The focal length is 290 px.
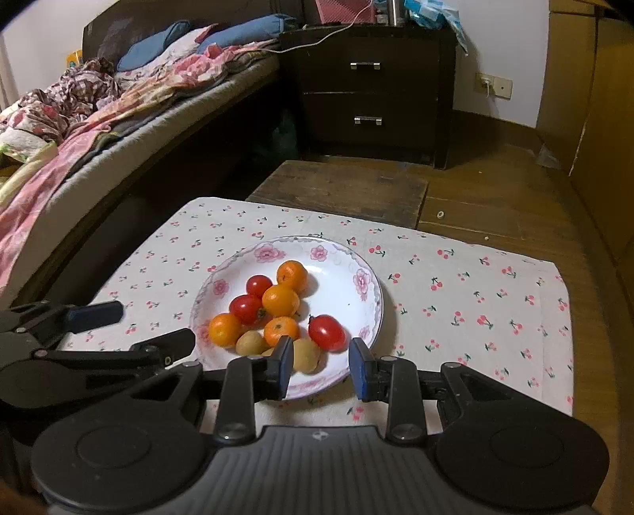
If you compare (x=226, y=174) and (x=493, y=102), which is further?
(x=493, y=102)

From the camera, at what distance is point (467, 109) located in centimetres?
104.4

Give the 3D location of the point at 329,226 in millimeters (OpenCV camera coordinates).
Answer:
(13, -63, 380)

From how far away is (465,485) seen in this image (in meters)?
0.038

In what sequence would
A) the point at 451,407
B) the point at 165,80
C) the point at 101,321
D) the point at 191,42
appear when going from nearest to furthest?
the point at 451,407 → the point at 101,321 → the point at 165,80 → the point at 191,42

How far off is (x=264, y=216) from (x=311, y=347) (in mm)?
239

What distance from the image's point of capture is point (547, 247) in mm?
666

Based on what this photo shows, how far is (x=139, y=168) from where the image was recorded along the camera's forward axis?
0.448m

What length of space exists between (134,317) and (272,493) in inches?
14.29

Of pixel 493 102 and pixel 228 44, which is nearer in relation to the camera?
pixel 228 44

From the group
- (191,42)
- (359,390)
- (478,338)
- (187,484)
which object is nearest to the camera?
(187,484)

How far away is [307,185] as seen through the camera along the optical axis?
0.487 metres

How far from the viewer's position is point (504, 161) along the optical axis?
3.198 ft

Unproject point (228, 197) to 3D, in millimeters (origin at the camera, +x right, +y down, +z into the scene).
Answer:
(-233, -201, 718)

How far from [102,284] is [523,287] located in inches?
23.89

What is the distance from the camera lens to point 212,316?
11.51 inches

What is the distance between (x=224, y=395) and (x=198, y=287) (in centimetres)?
30.4

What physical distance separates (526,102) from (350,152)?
865 millimetres

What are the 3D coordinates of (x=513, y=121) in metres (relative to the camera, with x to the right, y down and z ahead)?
(0.880, -0.698, 0.991)

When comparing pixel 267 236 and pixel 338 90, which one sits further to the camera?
pixel 338 90

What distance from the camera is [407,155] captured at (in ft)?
3.123

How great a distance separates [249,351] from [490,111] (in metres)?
1.376

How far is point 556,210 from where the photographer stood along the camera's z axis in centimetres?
76.1
